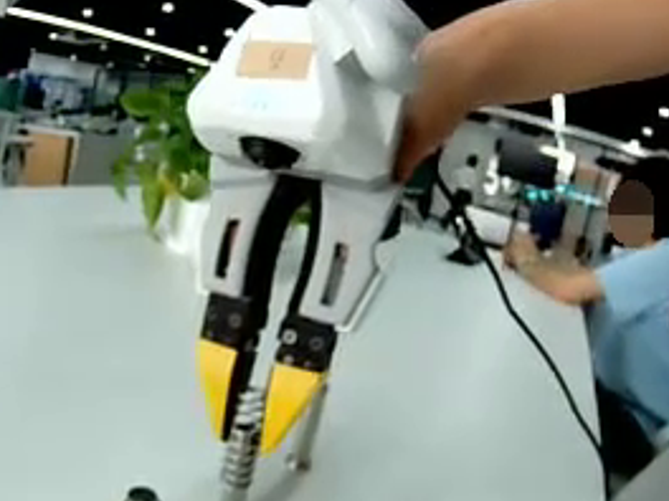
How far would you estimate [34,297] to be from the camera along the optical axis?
476mm

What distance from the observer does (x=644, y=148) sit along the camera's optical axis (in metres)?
5.763

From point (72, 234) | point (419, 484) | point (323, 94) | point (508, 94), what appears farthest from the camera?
point (72, 234)

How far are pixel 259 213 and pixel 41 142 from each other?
4.798 meters

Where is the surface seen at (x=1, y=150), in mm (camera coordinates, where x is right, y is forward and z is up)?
(-1958, 2723, 659)

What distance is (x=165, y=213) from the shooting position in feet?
2.550

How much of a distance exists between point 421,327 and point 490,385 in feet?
0.543

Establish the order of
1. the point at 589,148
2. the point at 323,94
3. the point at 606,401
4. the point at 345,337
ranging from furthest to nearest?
the point at 589,148 > the point at 606,401 > the point at 345,337 > the point at 323,94

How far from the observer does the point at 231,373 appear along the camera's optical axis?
23.5 cm

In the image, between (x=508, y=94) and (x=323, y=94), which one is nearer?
(x=323, y=94)

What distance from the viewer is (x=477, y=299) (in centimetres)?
95.8

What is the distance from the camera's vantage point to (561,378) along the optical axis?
60.3 centimetres

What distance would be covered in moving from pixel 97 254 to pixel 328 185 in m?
0.558

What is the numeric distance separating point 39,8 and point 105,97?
1483 millimetres

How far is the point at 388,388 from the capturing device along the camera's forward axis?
0.470 meters

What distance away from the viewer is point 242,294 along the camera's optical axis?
0.772ft

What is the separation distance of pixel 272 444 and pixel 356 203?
114 millimetres

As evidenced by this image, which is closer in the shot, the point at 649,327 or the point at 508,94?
the point at 508,94

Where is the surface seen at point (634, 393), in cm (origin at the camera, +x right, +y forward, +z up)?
(72.7, 110.6, -31.7)

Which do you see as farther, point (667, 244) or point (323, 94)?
point (667, 244)

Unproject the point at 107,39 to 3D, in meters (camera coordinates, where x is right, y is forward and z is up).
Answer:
(-2.659, 5.734, 2.644)

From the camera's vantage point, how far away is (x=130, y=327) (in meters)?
0.465

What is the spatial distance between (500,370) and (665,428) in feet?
2.369
